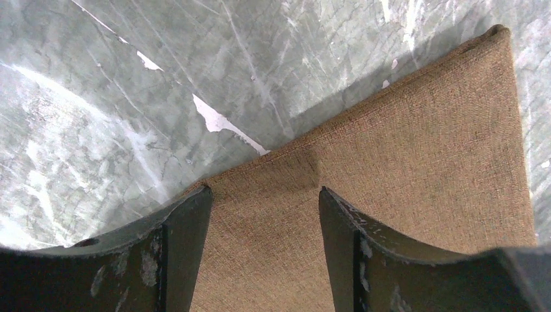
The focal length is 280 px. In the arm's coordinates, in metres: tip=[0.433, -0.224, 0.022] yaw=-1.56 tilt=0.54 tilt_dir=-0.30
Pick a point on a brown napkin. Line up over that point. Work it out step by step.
Brown napkin: pixel (416, 154)
Spot straight below the gripper: (262, 186)
Offset right in the image ≈ 0.087 m
Offset up in the image ≈ 0.016 m
Image right, in the arm's axes = (cos(yaw), sin(yaw)) = (cos(-1.56), sin(-1.56)) = (0.011, -1.000)
Image up, in the arm's axes = (-sin(yaw), cos(yaw)) = (1.000, 0.011)
Move = offset right × image right + offset up × image up = 0.087 × (0.011, -1.000) + 0.016 × (1.000, 0.011) = (0.017, -0.087) m
Goal = tip + move = (0.433, -0.224) + (0.017, -0.087) = (0.450, -0.311) m
Length of the move = √(0.017² + (-0.087)²) = 0.089 m
Lined up before moving (within 0.02 m)? 0.089 ≥ 0.02, so no
